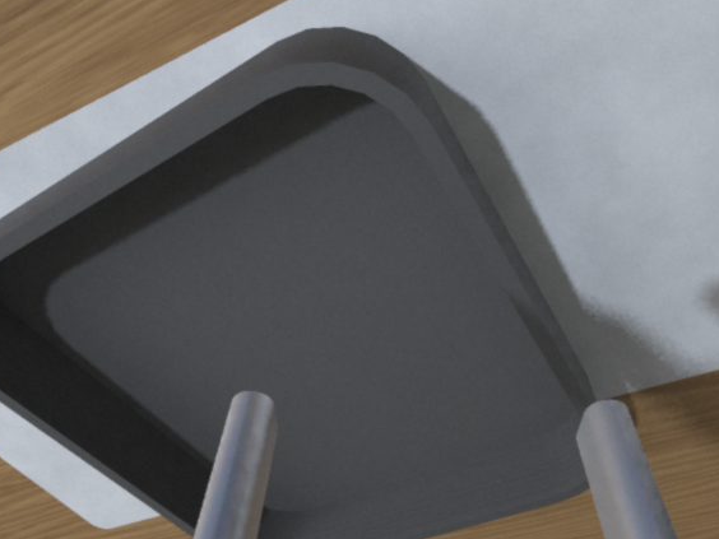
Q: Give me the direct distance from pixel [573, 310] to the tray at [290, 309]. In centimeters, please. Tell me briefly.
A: Straight-line distance, pixel [573, 310] to the tray at [290, 309]: 15.7 cm.
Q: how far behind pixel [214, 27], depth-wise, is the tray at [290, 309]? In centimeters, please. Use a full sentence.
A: The tray at [290, 309] sits deeper in the scene than pixel [214, 27], by 8.6 cm.
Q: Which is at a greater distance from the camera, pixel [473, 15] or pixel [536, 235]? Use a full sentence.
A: Between pixel [473, 15] and pixel [536, 235], the more distant from the lens is pixel [536, 235].
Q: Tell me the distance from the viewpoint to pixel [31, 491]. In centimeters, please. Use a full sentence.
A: The distance from the camera to pixel [31, 491] is 45.7 cm.
